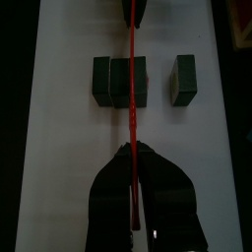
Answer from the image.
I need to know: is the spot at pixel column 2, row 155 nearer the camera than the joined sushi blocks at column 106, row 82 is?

no

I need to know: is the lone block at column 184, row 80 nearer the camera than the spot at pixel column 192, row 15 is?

yes

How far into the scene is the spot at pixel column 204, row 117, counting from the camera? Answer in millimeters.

203 mm

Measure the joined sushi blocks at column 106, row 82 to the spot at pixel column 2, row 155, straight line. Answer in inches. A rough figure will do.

7 in

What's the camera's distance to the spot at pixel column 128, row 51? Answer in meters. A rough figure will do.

0.23 m

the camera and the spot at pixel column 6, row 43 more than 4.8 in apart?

yes

